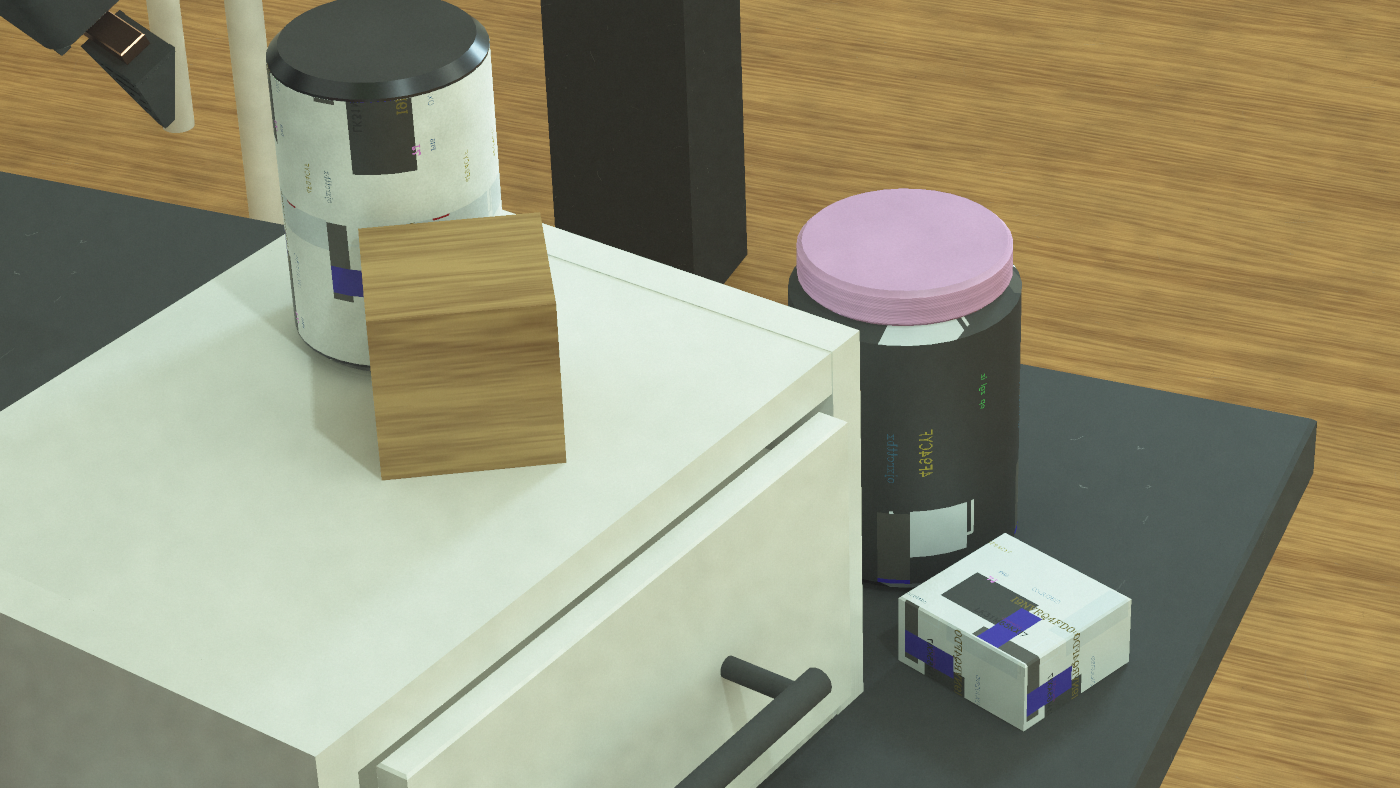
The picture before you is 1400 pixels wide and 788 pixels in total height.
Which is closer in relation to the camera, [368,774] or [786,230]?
[368,774]

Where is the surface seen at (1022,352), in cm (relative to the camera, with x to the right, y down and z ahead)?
(24.8, -3.2, 266.6)

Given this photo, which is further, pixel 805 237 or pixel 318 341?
pixel 805 237

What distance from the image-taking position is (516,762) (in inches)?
41.90

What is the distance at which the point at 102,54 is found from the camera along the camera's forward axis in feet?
4.16

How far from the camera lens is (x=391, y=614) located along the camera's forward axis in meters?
1.05

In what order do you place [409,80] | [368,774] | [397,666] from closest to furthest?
[397,666] → [409,80] → [368,774]

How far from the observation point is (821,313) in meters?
1.27

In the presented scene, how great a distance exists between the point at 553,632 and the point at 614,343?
143 millimetres

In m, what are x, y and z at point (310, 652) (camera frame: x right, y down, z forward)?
(-0.117, 0.078, 1.040)

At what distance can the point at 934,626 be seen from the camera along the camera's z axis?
1.26 m

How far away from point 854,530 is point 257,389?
21.8 cm

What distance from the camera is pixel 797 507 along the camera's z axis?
1.16 meters

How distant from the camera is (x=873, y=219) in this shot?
4.256 feet

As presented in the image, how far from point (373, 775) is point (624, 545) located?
16.0cm

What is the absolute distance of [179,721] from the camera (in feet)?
3.38

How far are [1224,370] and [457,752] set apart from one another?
5.486 feet
